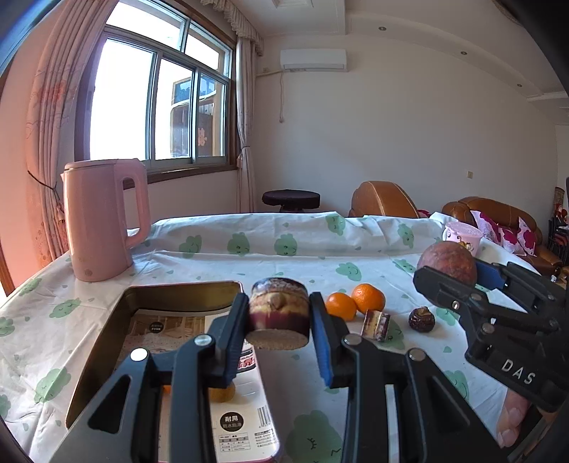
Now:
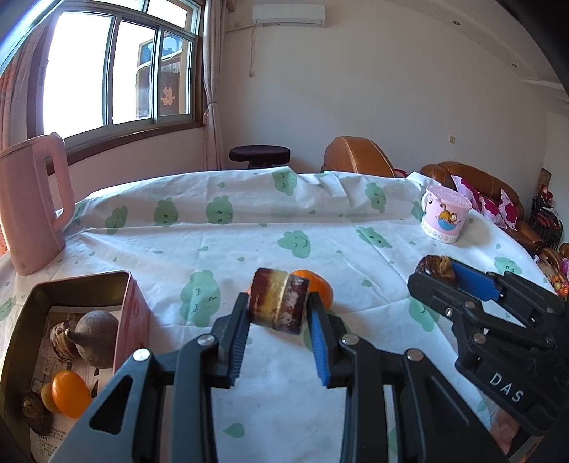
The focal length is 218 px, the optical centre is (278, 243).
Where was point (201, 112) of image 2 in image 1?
[235, 155]
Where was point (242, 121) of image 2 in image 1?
[273, 166]
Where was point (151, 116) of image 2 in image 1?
[190, 156]
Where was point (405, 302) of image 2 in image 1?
[433, 307]
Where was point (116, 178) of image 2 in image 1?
[157, 211]
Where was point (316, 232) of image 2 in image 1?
[363, 263]
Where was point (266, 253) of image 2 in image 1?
[330, 277]
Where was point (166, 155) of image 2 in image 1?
[203, 195]
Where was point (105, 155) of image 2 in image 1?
[148, 188]
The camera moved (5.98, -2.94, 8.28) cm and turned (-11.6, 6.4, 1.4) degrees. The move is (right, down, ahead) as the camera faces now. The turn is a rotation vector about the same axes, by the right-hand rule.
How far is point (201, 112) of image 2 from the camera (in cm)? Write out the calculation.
In image 1: (235, 155)
Lens distortion: too large to triangulate
Estimated depth ≈ 185.9 cm
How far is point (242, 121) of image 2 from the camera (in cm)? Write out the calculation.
In image 1: (273, 166)
Lens distortion: too large to triangulate
Estimated depth ≈ 215.4 cm
